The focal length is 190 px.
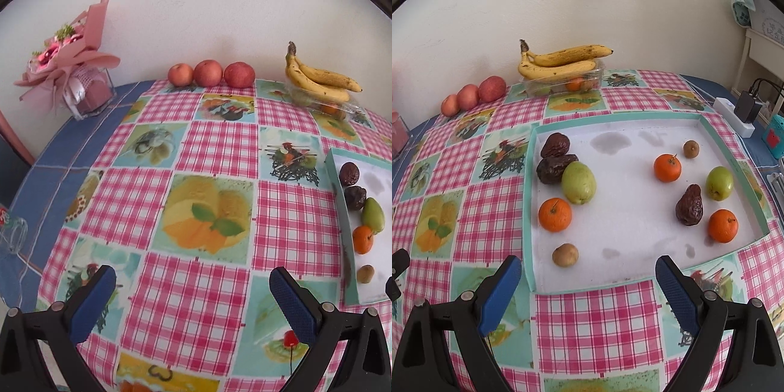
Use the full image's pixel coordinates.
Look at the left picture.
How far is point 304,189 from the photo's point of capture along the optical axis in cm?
22.6

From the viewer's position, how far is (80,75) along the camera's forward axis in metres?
0.296

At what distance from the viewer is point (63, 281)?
0.620ft

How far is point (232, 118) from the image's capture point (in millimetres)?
317

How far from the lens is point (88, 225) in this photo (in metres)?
0.237

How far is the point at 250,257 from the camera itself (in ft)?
0.620

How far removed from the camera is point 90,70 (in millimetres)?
309

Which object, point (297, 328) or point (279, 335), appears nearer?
point (297, 328)

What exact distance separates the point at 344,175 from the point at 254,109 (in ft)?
0.687

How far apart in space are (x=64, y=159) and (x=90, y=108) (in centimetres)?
17.3

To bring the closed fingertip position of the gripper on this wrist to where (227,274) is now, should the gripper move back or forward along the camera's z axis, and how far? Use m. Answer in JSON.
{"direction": "forward", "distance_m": 0.055}

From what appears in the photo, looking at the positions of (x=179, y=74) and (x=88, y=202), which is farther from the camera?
(x=179, y=74)

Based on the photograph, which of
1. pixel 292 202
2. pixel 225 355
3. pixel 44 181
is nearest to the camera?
pixel 225 355

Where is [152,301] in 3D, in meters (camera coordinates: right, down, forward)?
(-0.047, 0.112, 0.172)

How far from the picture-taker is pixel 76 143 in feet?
1.202

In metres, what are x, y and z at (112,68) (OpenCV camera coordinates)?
(-0.272, -0.436, 0.471)

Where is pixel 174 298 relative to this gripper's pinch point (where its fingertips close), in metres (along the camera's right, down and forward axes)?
(-0.018, 0.061, 0.045)

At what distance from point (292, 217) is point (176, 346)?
0.199m

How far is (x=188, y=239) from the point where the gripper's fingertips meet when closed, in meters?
0.083

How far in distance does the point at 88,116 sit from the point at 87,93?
7.9cm

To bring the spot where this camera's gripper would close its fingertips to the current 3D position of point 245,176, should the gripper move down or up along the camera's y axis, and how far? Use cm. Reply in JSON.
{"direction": "up", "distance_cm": 7.4}

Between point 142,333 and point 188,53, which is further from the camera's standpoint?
point 188,53

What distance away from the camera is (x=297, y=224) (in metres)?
0.202

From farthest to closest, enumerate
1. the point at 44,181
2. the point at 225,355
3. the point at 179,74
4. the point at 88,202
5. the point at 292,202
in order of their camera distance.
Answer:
the point at 179,74
the point at 44,181
the point at 88,202
the point at 292,202
the point at 225,355

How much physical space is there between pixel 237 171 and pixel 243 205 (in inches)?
2.09

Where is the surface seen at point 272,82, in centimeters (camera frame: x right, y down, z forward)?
(20.9, -31.3, 40.7)

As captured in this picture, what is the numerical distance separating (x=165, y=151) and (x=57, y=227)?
8.85 inches
